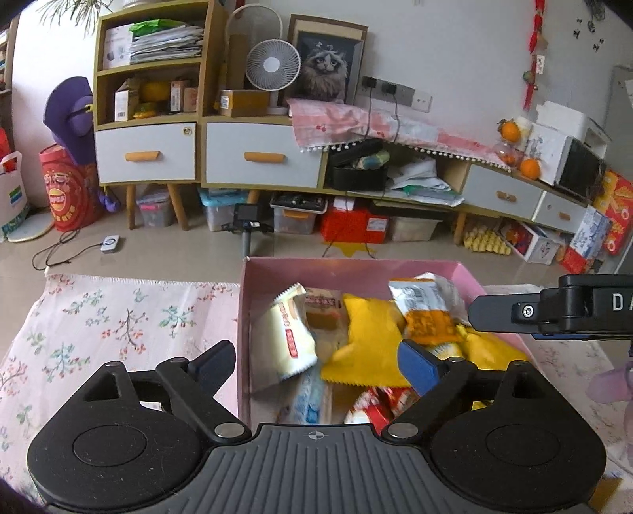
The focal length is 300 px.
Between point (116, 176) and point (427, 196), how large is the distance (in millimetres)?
1061

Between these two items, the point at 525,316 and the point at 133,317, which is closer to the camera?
the point at 525,316

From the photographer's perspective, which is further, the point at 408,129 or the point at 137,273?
the point at 408,129

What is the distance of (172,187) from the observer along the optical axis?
861 millimetres

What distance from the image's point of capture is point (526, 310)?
4.17 inches

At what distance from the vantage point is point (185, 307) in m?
0.27

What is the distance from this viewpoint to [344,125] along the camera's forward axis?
0.81m

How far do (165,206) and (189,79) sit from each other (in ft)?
1.52

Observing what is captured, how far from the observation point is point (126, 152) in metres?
0.72

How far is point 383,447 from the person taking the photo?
56 millimetres

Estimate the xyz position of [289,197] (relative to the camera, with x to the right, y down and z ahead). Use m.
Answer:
(-0.093, -0.255, 0.965)

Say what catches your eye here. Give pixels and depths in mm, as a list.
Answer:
- orange-and-white packet (425,312): 231 mm
- pink box (316,266): 293 mm
- floral cloth (118,316): 241 mm
- yellow packet (365,344): 203 mm

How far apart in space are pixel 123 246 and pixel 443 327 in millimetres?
991

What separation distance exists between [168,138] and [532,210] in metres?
1.48

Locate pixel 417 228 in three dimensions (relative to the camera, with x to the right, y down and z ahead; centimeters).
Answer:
(38.8, -17.5, 110.0)

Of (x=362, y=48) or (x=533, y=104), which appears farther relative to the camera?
(x=533, y=104)

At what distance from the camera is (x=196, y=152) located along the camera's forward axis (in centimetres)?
78.6

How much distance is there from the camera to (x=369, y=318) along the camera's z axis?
224mm
